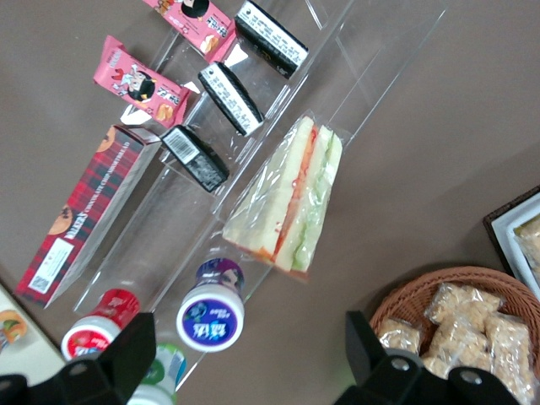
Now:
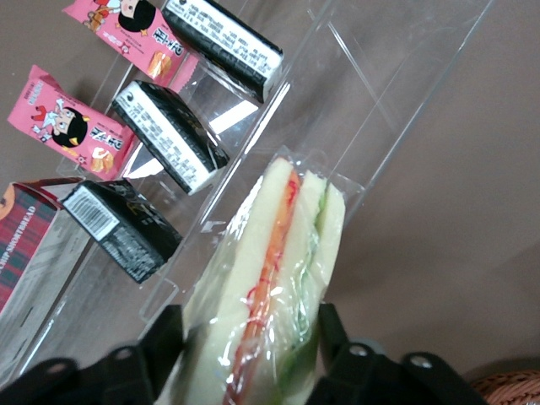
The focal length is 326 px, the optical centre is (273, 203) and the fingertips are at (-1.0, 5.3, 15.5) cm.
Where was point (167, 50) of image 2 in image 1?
[216, 33]
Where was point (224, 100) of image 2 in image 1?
[260, 74]
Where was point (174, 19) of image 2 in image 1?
[243, 24]
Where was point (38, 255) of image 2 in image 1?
[128, 176]
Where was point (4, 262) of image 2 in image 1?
[106, 180]
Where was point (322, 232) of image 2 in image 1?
[329, 159]
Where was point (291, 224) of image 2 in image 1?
[313, 152]
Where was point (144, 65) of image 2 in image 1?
[198, 43]
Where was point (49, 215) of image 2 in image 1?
[138, 148]
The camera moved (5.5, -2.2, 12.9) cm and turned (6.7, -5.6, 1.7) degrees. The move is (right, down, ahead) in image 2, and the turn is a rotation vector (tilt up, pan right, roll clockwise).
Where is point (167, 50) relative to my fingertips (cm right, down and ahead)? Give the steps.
Match in image 1: (216, 33)
Lens distortion: small
Without the rotation = (216, 33) rotated by (-6.7, 5.6, -1.7) degrees = (246, 82)
Parallax in x = 246 − 167 = 79 px
Pixels from centre = 246 − 273 = -27 px
Depth = (focal length × move right − pixels from centre × move ahead) ÷ parallax = (326 × 5.5 − (-27) × 12.9) ÷ 79 = (1793 − (-348.3)) ÷ 79 = 2141.3 ÷ 79 = 27.1 cm
Right of the camera = (x − centre x) × depth ÷ focal length = (167 − 273) × 27.1 ÷ 326 = -8.8 cm
Down from the camera = (y − centre y) × depth ÷ focal length = (50 − 203) × 27.1 ÷ 326 = -12.7 cm
Offset = (right, down, depth) − fingertips = (-8.8, -12.7, 27.1) − (-1.0, 5.3, 15.5) = (-7.8, -18.0, 11.6) cm
Is that point where the fingertips would close? no
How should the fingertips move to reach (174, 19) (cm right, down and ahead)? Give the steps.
Match in image 1: (243, 24)
Lens distortion: small
Without the rotation = (243, 24) rotated by (-6.7, 5.6, -1.7) degrees = (271, 72)
Parallax in x = 271 − 174 = 97 px
Pixels from centre = 271 − 273 = -2 px
Depth = (focal length × move right − pixels from centre × move ahead) ÷ parallax = (326 × 5.5 − (-2) × 12.9) ÷ 97 = (1793 − (-25.8)) ÷ 97 = 1818.8 ÷ 97 = 18.8 cm
Right of the camera = (x − centre x) × depth ÷ focal length = (174 − 273) × 18.8 ÷ 326 = -5.7 cm
Down from the camera = (y − centre y) × depth ÷ focal length = (19 − 203) × 18.8 ÷ 326 = -10.6 cm
Offset = (right, down, depth) − fingertips = (-5.7, -10.6, 18.8) − (-1.0, 5.3, 15.5) = (-4.7, -15.9, 3.3) cm
Is that point where the fingertips would close? no
